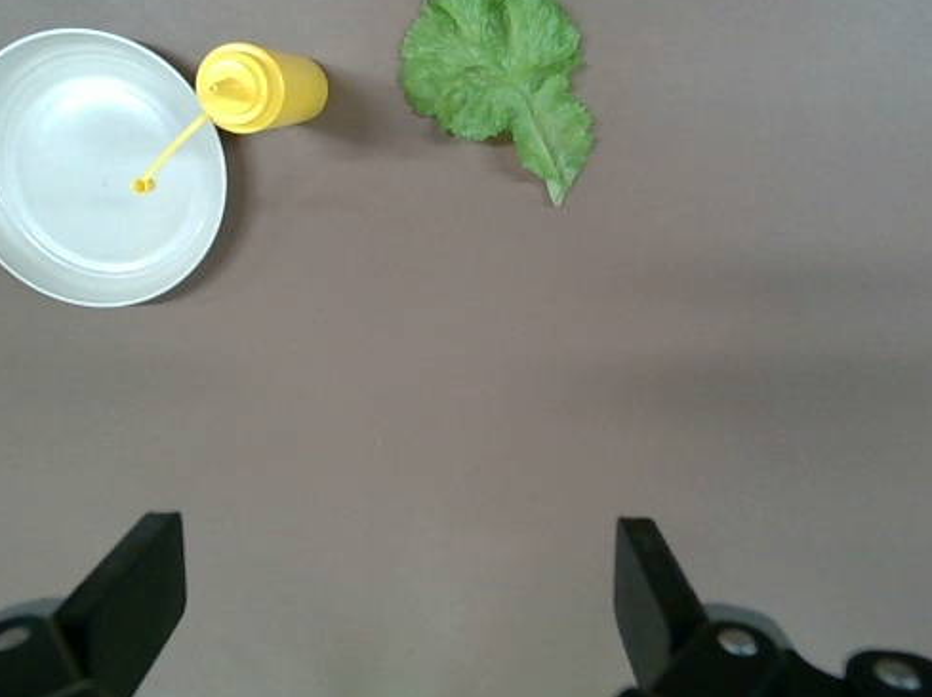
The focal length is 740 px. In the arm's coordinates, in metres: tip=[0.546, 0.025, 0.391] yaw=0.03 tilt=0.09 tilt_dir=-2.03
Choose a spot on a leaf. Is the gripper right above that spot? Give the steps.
Leaf: at (490, 52)
Spot straight below the gripper: (456, 243)
Gap right in the picture ≈ 0.026 m
Gap up in the picture ≈ 0.135 m
Picture right, in the arm's axes = (cos(yaw), sin(yaw)) = (cos(0.03), sin(0.03)) = (1.000, 0.030)
Picture up, in the arm's axes = (-sin(yaw), cos(yaw)) = (-0.030, 1.000)
Move = gap right * picture right + gap up * picture up = 0.026 * (1.000, 0.030) + 0.135 * (-0.030, 1.000) = (0.022, 0.136) m
Target = tip + move = (0.546, 0.025) + (0.022, 0.136) = (0.568, 0.161) m
Distance to move = sqrt(0.022^2 + 0.136^2) = 0.138 m
Lined up (within 0.02 m)? 0.138 >= 0.02, so no
